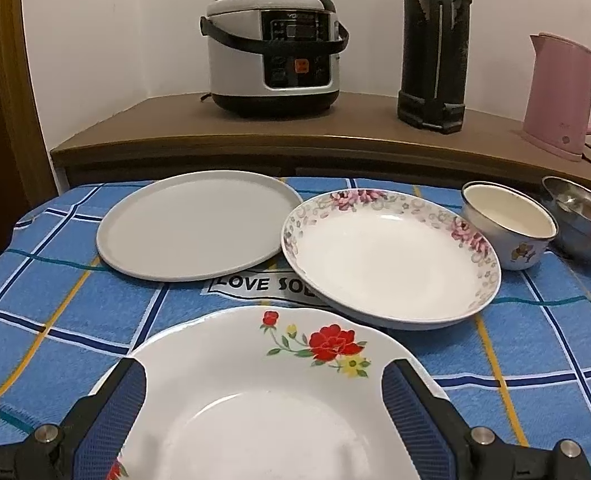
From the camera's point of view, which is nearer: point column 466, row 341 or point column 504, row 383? point column 504, row 383
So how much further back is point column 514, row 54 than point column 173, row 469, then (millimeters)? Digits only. 518
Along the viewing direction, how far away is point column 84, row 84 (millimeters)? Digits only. 496
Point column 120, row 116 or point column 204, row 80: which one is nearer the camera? point column 120, row 116
